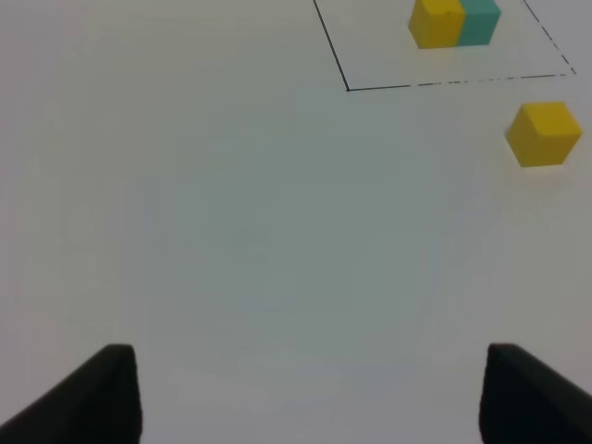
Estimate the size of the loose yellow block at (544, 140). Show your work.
Physical size: about 5.3 cm
Edges: (541, 101), (546, 165)
Size in the image = sqrt((546 - 541)^2 + (165 - 101)^2) = 64 px
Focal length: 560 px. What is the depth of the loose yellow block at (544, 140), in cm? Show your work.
Distance from the camera = focal length * physical size / size in the image = 560 * 5.3 / 64 = 46.4 cm
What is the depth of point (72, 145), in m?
0.46
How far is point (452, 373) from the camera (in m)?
0.36
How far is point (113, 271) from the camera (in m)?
0.39
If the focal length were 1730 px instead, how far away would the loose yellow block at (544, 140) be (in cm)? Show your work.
Distance from the camera = focal length * physical size / size in the image = 1730 * 5.3 / 64 = 143.3 cm
